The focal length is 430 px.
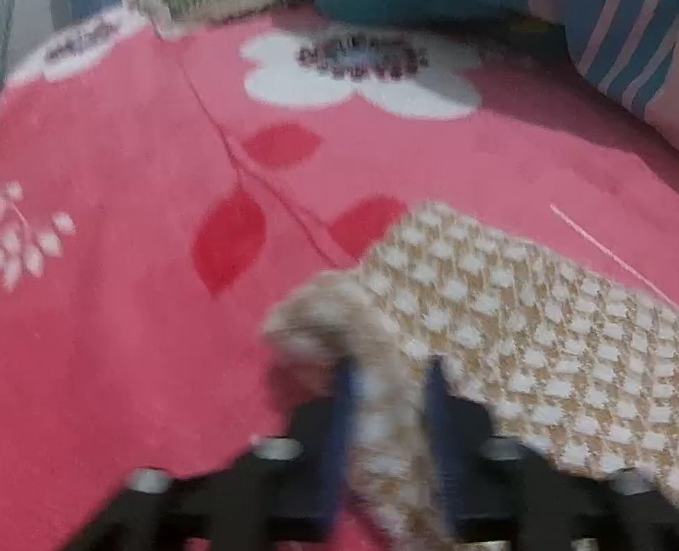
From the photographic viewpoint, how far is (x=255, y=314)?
15.2 cm

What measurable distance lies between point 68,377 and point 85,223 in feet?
0.309

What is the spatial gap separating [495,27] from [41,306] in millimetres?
455

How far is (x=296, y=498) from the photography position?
72mm

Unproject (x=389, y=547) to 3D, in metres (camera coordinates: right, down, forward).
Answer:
(0.011, 0.073, 0.097)

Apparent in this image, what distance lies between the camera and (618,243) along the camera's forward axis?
169mm

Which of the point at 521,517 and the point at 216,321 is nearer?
the point at 521,517

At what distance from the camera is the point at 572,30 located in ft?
0.871

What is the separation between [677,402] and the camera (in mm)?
93

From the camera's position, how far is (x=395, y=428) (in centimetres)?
10.4

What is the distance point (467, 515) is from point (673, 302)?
149 mm

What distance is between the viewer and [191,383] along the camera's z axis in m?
0.133

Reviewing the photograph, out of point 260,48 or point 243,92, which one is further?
point 260,48

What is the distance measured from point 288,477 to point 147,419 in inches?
2.79

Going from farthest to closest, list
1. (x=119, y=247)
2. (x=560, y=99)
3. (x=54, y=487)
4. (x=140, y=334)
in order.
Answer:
1. (x=560, y=99)
2. (x=119, y=247)
3. (x=140, y=334)
4. (x=54, y=487)

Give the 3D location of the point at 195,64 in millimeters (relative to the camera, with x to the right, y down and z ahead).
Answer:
(-130, -181, 325)

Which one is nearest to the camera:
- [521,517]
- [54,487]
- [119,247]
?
[521,517]

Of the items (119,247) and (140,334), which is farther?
(119,247)

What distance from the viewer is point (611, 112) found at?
0.266 meters

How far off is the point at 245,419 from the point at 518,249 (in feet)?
0.349

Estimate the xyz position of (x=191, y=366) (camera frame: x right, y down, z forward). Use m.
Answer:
(-0.051, 0.031, 0.138)

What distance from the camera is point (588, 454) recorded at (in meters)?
0.090

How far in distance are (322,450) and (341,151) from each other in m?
0.171
